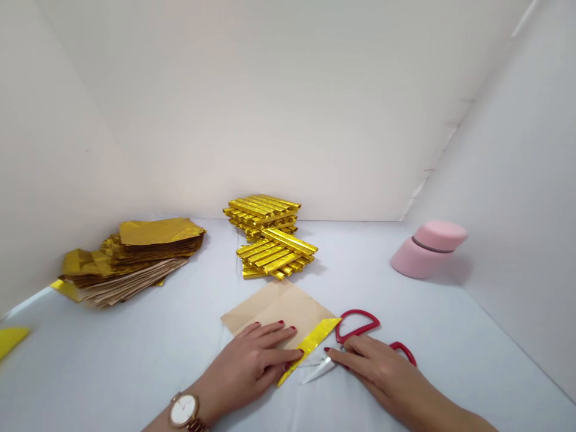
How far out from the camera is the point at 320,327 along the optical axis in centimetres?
31.5

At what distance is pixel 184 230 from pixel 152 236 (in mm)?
80

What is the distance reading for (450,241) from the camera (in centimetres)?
37.7

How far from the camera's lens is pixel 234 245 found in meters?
0.488

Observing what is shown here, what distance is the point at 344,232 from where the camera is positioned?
0.570 meters

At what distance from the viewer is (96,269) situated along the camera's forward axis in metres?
0.325

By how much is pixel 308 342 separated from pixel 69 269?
470 millimetres

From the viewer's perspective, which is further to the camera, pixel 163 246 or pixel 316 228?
pixel 316 228

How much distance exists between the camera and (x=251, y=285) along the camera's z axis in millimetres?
387

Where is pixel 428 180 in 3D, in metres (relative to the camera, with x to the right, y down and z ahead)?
(0.369, -0.128, 0.553)

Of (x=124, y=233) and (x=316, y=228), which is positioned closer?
(x=124, y=233)

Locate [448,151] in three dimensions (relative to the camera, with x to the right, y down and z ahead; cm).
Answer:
(37.0, -20.2, 48.9)

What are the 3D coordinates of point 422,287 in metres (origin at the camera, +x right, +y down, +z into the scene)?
(0.271, 0.192, 0.419)

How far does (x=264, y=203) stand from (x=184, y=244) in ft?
0.809

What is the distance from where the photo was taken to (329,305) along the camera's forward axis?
0.380 m

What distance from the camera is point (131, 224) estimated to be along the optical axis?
43.8cm

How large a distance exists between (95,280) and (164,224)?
0.756 feet

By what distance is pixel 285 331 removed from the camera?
0.982 feet

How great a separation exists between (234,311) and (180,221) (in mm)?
375

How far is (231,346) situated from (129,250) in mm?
331
